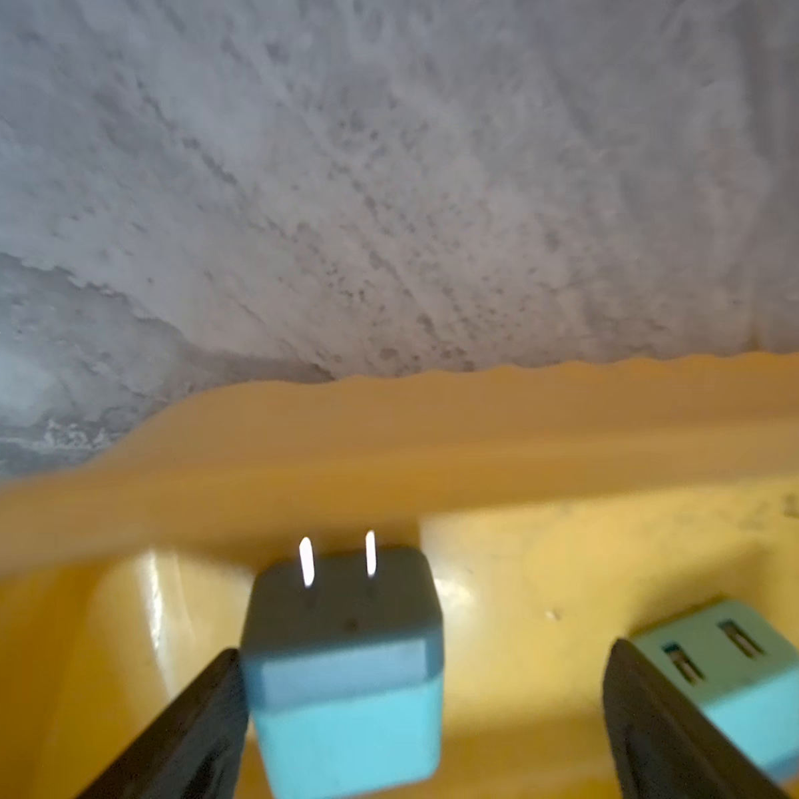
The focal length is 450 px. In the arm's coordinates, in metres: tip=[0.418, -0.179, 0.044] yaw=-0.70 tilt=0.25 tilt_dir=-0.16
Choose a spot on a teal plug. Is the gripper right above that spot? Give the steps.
Teal plug: at (345, 684)
Going straight down, the gripper lands at: (426, 661)
Error right in the picture ≈ -0.017 m
Error up in the picture ≈ 0.003 m
Picture right, in the arm's axes = (cos(yaw), sin(yaw)) = (cos(-0.70), sin(-0.70)) = (0.765, -0.644)
Picture up, in the arm's axes = (-sin(yaw), cos(yaw)) = (0.644, 0.765)
Move = error right × picture right + error up × picture up = -0.017 × (0.765, -0.644) + 0.003 × (0.644, 0.765) = (-0.011, 0.013) m
New position = tip + move = (0.418, -0.179) + (-0.011, 0.013) = (0.407, -0.166) m
Distance to move = √((-0.011)² + 0.013²) = 0.017 m
Lined up (within 0.02 m)? 0.017 < 0.02, so yes
